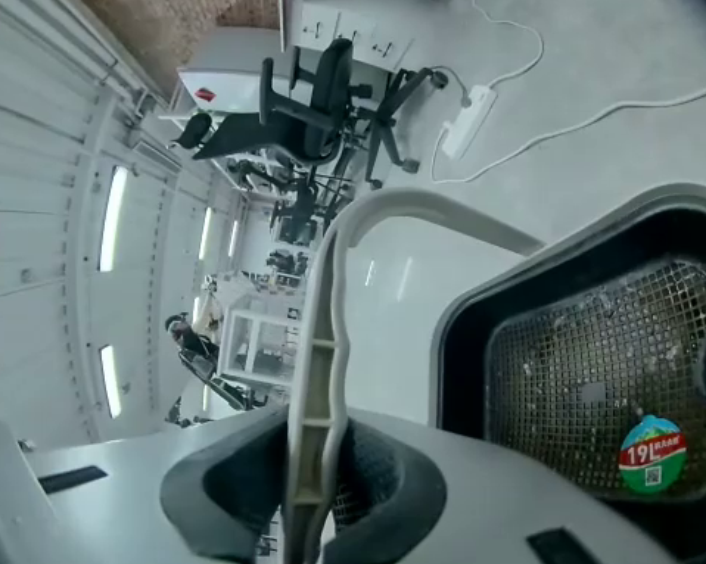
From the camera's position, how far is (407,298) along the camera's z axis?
75.2 cm

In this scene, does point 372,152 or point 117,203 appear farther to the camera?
point 117,203

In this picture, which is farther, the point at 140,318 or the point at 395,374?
the point at 140,318

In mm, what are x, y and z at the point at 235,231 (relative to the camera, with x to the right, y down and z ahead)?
(-2362, -1063, 4078)

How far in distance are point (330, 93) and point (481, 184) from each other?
23.57 inches

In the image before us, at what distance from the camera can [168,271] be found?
3.272 metres

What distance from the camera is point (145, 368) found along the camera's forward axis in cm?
296.2

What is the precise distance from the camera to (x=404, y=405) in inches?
23.94

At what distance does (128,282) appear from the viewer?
239.6 cm

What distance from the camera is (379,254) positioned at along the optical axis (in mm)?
1072

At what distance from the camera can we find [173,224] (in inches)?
124.11

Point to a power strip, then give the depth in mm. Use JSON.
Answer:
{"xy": [466, 118], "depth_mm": 523}

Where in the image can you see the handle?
(320, 352)

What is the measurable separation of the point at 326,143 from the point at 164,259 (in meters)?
3.793

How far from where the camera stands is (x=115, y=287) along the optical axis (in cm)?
209.8

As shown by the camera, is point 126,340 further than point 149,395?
No

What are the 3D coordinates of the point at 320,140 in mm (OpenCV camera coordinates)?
(-116, -590, 841)

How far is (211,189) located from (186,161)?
3.159ft

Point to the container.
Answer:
(606,352)

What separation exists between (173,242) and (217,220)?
101.8cm

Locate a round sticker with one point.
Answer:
[652,452]
